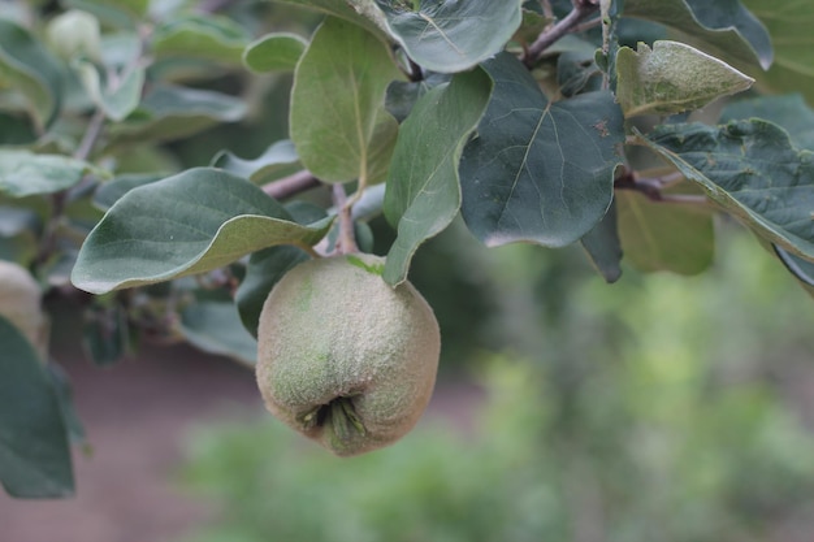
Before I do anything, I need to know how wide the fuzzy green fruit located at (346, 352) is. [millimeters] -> Something like 62 millimeters.
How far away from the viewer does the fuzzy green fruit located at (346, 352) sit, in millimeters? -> Somewhere near 452 millimeters.
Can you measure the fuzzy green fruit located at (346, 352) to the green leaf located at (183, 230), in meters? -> 0.071 meters or so.
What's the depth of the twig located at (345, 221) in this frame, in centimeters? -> 50.4 centimeters.
